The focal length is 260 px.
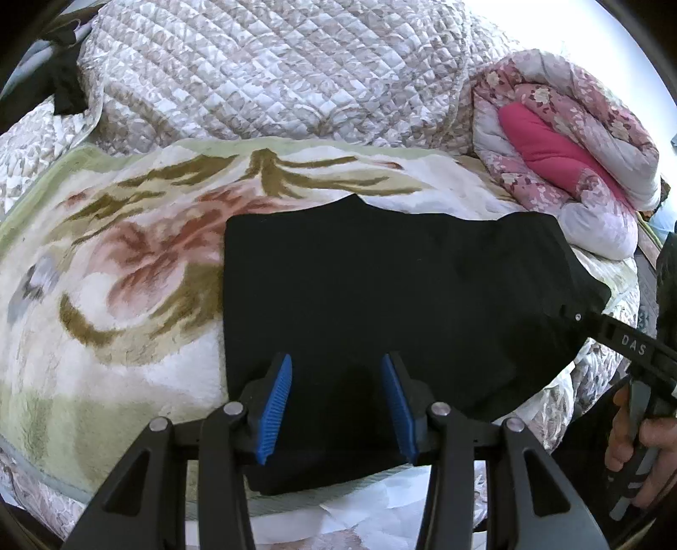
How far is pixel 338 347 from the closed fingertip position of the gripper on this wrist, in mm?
13

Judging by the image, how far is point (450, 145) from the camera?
533 millimetres

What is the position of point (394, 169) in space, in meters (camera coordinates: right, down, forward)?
(0.089, -0.182, 0.354)

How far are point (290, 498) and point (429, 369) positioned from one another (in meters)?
0.108

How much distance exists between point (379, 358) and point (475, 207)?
0.313 meters

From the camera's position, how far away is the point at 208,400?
0.120 meters

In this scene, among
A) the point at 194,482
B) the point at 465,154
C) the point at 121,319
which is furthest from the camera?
the point at 465,154

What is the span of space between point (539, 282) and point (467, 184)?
22.9 cm

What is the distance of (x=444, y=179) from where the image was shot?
0.383m

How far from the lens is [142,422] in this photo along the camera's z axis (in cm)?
10.0

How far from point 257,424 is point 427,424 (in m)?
0.053

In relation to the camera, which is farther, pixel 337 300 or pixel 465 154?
pixel 465 154

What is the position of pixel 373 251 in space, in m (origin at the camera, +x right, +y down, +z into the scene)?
(0.031, -0.030, 0.203)

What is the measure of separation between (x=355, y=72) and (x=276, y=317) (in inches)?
19.23

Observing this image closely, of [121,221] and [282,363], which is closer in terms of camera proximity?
[282,363]

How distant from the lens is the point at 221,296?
0.547 feet

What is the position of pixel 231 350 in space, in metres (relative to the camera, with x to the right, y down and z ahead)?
(-0.057, 0.033, 0.132)

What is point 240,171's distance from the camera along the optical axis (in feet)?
1.011

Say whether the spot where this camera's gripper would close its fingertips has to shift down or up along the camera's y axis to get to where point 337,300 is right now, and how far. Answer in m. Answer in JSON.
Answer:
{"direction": "up", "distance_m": 0.028}

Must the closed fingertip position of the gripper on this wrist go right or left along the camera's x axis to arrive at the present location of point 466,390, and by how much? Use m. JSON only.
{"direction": "right", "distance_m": 0.083}

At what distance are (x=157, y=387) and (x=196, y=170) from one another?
303 mm

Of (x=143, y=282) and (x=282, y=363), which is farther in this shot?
(x=143, y=282)

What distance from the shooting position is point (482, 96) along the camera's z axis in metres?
0.406

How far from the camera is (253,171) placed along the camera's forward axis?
312mm

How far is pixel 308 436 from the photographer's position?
0.108 metres

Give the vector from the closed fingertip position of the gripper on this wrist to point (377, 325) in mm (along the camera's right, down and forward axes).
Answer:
(27, -13, 27)

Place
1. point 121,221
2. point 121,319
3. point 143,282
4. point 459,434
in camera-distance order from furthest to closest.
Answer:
point 121,221
point 143,282
point 121,319
point 459,434
